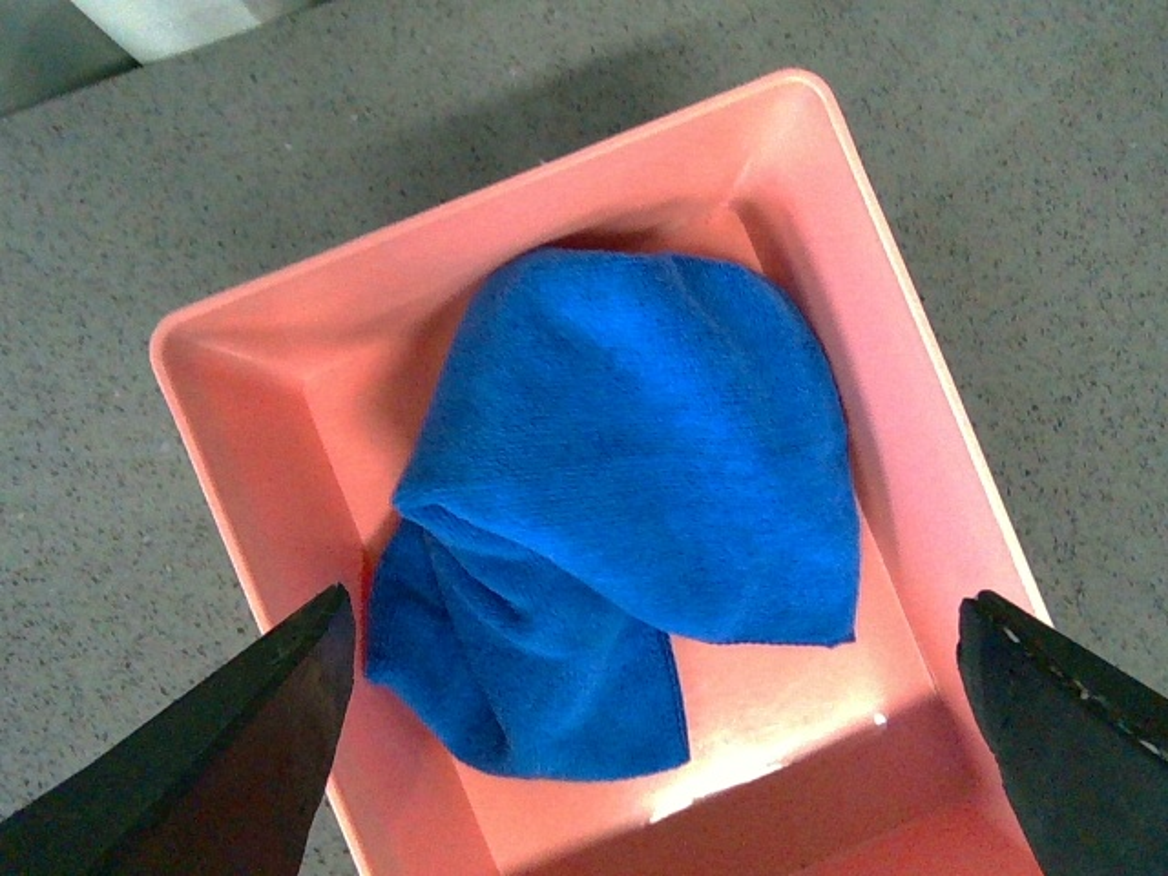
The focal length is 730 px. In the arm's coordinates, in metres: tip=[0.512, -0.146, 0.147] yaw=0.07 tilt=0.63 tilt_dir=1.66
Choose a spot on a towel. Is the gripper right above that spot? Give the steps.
Towel: at (630, 521)
Spot straight below the gripper: (609, 553)
Error right in the image ≈ 0.008 m
Error up in the image ≈ 0.011 m
Image right, in the arm's axes = (cos(yaw), sin(yaw)) = (cos(0.07), sin(0.07)) = (0.998, 0.070)
Image up, in the arm's axes = (-sin(yaw), cos(yaw)) = (-0.070, 0.998)
Move = error right × image right + error up × image up = 0.008 × (0.998, 0.070) + 0.011 × (-0.070, 0.998) = (0.007, 0.012) m
Goal = tip + move = (0.512, -0.146) + (0.007, 0.012) = (0.519, -0.134) m
Distance to move = √(0.007² + 0.012²) = 0.014 m
Lined up (within 0.02 m)? 0.014 < 0.02, so yes
